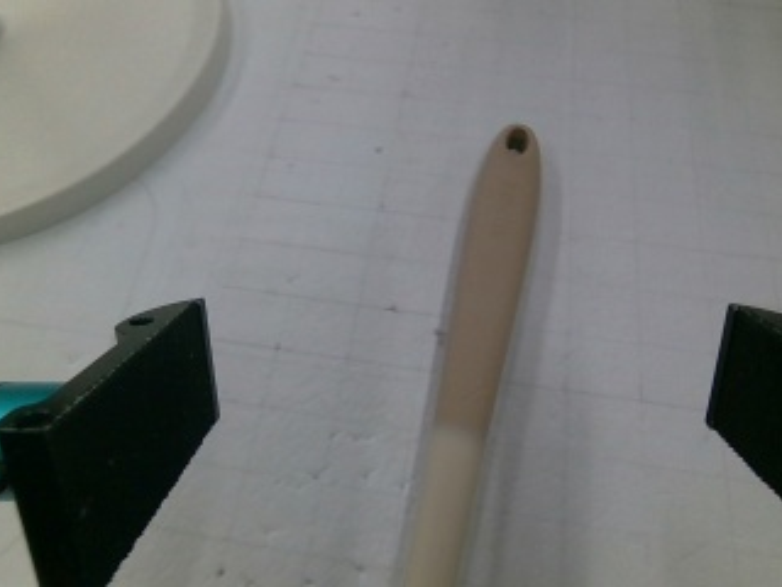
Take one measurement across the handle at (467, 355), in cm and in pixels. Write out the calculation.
Physical size ≈ 2.0 cm
Opposite edges: (440, 350), (505, 364)
Apparent size = √((505 − 440)² + (364 − 350)²) = 66 px
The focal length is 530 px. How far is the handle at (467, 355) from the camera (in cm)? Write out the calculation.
Distance = focal length × physical size / apparent size = 530 × 2.0 / 66 = 16.1 cm
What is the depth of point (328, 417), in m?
0.17
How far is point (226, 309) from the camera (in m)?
0.18
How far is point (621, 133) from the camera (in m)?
0.21
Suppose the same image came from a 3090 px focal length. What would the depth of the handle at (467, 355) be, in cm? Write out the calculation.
Distance = focal length × physical size / apparent size = 3090 × 2.0 / 66 = 93.6 cm
